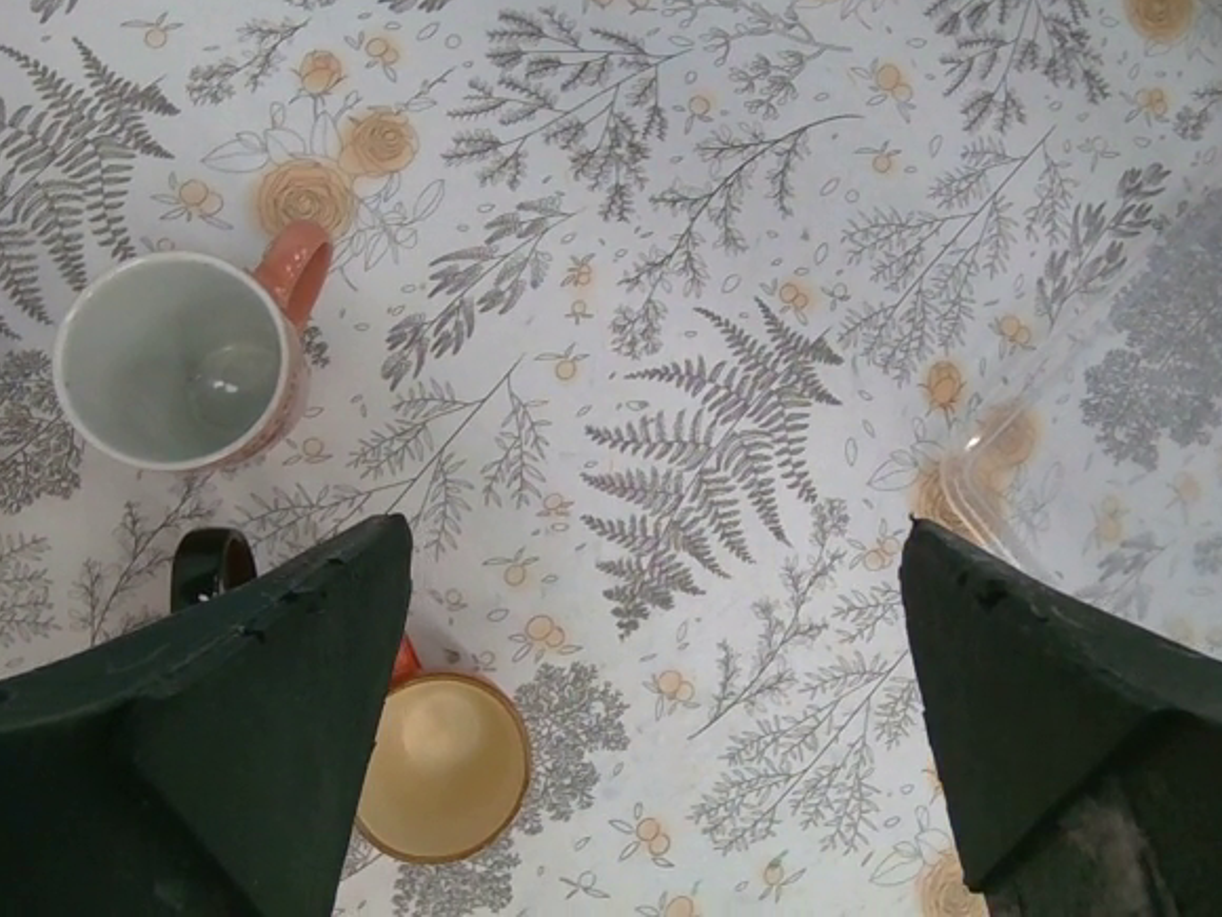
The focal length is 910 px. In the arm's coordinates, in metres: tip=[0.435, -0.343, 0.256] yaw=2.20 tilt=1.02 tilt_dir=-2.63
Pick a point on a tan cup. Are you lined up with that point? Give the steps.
Tan cup: at (449, 774)
Going straight down, the gripper lands at: (547, 539)
Error right in the image ≈ -0.036 m
Error up in the image ≈ -0.082 m
Image right, in the arm's axes = (cos(yaw), sin(yaw)) = (cos(2.20), sin(2.20)) = (-0.589, 0.808)
Image up, in the arm's axes = (-sin(yaw), cos(yaw)) = (-0.808, -0.589)
Move = error right · image right + error up · image up = -0.036 · (-0.589, 0.808) + (-0.082) · (-0.808, -0.589) = (0.087, 0.019) m
Goal = tip + move = (0.435, -0.343) + (0.087, 0.019) = (0.522, -0.324) m
Distance to move = √(0.087² + 0.019²) = 0.089 m
Lined up (within 0.02 m)? 0.089 ≥ 0.02, so no
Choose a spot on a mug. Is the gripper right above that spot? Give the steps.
Mug: at (182, 374)
Going straight down, the gripper lands at: (547, 539)
Error right in the image ≈ -0.143 m
Error up in the image ≈ 0.061 m
Image right, in the arm's axes = (cos(yaw), sin(yaw)) = (cos(2.20), sin(2.20)) = (-0.589, 0.808)
Image up, in the arm's axes = (-sin(yaw), cos(yaw)) = (-0.808, -0.589)
Move = error right · image right + error up · image up = -0.143 · (-0.589, 0.808) + 0.061 · (-0.808, -0.589) = (0.035, -0.151) m
Goal = tip + move = (0.435, -0.343) + (0.035, -0.151) = (0.470, -0.494) m
Distance to move = √(0.035² + (-0.151)²) = 0.155 m
Lined up (within 0.02 m)? 0.155 ≥ 0.02, so no
